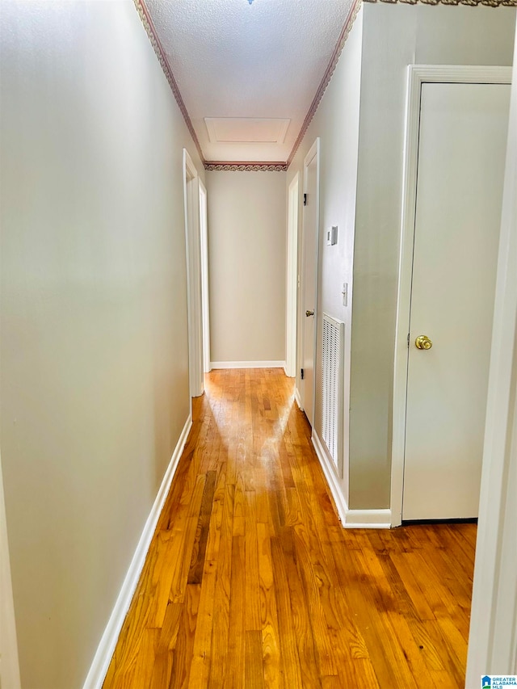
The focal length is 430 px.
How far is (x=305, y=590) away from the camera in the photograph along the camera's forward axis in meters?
1.67

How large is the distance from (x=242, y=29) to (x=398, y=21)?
0.74 metres

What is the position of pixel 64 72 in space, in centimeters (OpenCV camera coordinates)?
(-48, -67, 106)

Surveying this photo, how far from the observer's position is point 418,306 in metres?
1.94

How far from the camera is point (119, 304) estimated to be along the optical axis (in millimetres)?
1521

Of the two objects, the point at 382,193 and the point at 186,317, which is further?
the point at 186,317

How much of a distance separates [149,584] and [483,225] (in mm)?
2072

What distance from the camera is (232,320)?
17.2ft

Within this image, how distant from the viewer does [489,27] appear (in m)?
1.78

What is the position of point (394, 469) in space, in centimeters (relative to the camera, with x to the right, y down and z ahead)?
(65, 60, 205)

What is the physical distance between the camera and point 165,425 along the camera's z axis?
2.36m

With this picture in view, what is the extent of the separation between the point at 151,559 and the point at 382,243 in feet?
5.64

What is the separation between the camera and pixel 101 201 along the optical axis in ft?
4.36

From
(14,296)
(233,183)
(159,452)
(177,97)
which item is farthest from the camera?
(233,183)

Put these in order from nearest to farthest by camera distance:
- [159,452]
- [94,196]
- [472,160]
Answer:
[94,196] < [472,160] < [159,452]

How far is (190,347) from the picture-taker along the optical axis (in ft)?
12.3

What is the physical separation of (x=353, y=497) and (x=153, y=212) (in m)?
1.69

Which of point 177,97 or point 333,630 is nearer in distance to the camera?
point 333,630

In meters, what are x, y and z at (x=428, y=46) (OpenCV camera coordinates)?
(0.71, -1.24, 1.78)

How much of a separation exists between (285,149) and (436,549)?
378 centimetres

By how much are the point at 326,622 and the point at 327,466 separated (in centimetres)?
109

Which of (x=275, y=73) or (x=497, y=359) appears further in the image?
(x=275, y=73)

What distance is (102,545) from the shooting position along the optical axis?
1342mm
